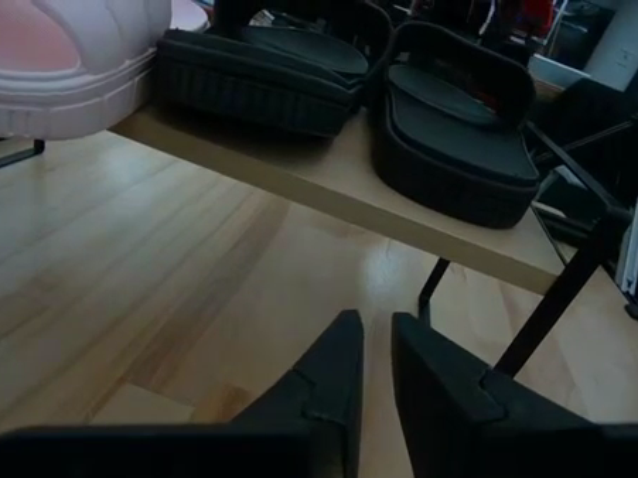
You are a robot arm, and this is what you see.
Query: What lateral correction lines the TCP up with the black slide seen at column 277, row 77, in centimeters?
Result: 3.6 centimeters to the left
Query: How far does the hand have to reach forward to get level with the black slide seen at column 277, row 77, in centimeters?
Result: Roughly 12.3 centimeters
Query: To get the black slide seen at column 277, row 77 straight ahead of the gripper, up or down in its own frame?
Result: Up
